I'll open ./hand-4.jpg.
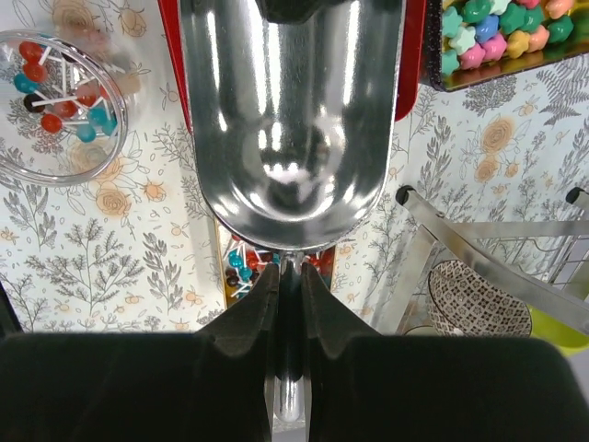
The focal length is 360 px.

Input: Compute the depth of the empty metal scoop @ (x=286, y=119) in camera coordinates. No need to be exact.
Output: Around 104 millimetres.
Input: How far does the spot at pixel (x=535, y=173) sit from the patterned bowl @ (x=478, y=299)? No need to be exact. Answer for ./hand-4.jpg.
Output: 173 millimetres
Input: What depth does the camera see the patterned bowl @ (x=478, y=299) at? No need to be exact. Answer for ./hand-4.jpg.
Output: Looks like 445 millimetres.
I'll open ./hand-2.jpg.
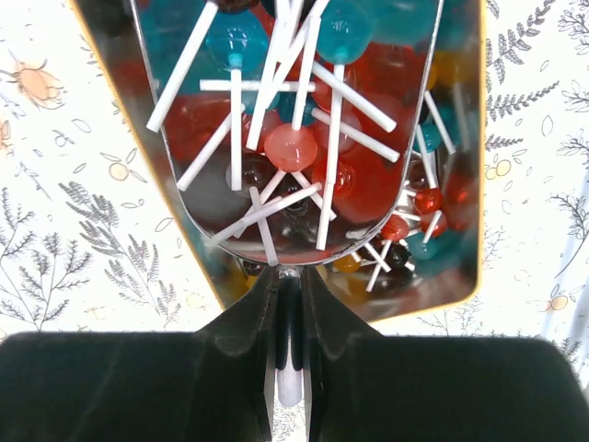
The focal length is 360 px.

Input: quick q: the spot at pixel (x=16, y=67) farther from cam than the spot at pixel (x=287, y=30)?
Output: yes
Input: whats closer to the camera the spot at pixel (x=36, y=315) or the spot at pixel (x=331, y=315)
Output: That would be the spot at pixel (x=331, y=315).
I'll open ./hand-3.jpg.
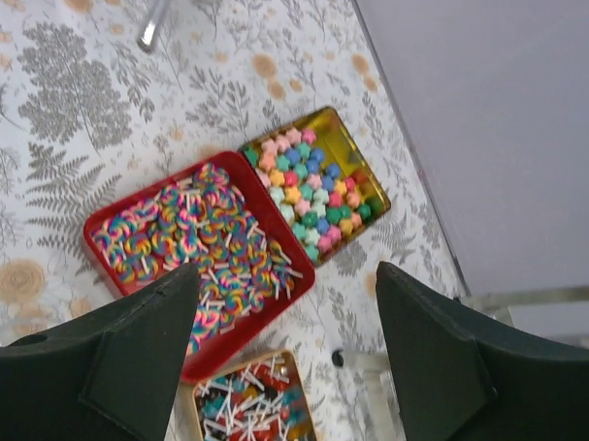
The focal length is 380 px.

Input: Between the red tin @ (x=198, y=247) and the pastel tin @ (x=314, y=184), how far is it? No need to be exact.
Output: Somewhere around 184 millimetres.
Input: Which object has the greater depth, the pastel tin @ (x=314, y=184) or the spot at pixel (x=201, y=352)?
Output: That's the pastel tin @ (x=314, y=184).
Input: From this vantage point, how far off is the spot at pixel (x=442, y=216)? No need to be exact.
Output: Estimated at 686 millimetres.
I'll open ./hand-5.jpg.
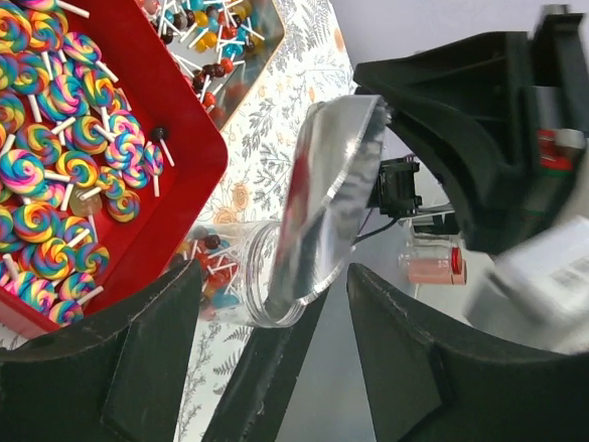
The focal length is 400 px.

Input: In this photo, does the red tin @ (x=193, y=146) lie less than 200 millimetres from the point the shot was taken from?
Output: no
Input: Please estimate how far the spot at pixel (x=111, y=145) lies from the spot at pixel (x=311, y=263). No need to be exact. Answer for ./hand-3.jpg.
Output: Best guess: 257 millimetres.
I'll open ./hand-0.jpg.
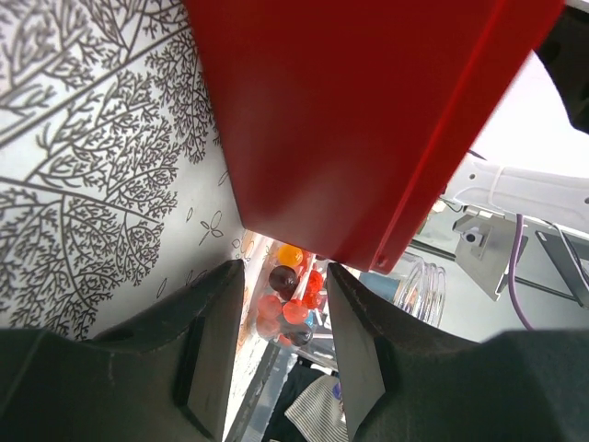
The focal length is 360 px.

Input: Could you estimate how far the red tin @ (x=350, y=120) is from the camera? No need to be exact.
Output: Maybe 74 millimetres.
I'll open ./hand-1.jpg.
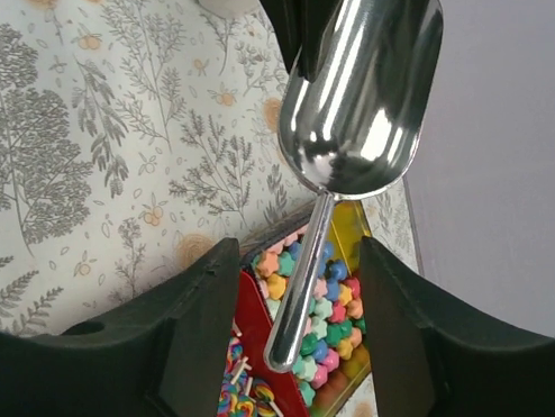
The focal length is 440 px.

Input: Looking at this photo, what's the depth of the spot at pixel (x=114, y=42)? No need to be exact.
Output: Somewhere near 359 millimetres.
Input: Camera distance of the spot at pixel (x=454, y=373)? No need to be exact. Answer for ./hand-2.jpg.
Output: I'd say 32 millimetres.
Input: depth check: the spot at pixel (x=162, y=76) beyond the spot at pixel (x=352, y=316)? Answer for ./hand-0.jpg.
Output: no
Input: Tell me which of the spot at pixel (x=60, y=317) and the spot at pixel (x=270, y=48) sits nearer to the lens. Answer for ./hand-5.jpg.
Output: The spot at pixel (x=60, y=317), I think.
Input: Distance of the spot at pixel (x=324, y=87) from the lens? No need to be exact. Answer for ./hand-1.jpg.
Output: Estimated at 180 millimetres.
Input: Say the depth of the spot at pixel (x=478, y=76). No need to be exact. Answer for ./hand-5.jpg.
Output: The depth is 195 millimetres.
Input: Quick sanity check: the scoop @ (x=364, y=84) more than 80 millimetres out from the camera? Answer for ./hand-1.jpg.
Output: yes
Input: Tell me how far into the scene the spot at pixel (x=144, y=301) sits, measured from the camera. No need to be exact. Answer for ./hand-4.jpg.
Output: Somewhere near 399 millimetres.
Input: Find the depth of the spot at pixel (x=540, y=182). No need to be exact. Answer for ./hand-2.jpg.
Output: About 191 millimetres from the camera.
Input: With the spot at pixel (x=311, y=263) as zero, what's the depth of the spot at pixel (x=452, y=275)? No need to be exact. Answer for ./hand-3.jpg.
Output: 214 millimetres more distance.
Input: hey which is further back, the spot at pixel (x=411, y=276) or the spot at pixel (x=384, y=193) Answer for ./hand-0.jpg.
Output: It would be the spot at pixel (x=411, y=276).
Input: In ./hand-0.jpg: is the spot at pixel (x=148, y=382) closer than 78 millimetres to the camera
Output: yes
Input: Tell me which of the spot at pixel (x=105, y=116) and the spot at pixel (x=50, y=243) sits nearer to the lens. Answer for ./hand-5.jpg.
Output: The spot at pixel (x=50, y=243), it seems.
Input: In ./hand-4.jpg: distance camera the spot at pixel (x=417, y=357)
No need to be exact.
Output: 33 millimetres or so.
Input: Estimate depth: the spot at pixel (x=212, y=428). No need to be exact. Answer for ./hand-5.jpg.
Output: Somewhere near 366 millimetres.
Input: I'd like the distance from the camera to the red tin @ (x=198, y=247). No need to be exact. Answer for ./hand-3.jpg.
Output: Depth: 420 millimetres.
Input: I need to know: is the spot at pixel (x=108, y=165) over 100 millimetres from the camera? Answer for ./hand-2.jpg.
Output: yes
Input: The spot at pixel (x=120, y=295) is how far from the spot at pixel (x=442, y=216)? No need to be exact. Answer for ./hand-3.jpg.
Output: It's about 548 millimetres.
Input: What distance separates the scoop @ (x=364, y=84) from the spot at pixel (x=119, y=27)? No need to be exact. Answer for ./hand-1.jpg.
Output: Just about 270 millimetres.
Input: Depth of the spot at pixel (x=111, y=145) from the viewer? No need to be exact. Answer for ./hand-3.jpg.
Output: Roughly 414 millimetres.
